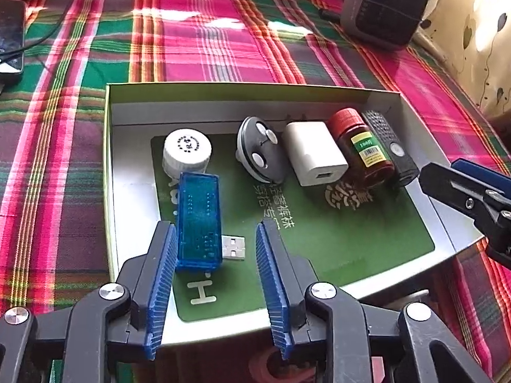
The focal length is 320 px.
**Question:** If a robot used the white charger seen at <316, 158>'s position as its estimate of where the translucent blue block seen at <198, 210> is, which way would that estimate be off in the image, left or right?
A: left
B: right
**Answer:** B

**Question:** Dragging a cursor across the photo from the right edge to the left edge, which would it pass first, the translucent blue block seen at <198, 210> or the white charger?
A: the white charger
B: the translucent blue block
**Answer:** A

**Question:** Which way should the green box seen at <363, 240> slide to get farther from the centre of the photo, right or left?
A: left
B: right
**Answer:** B

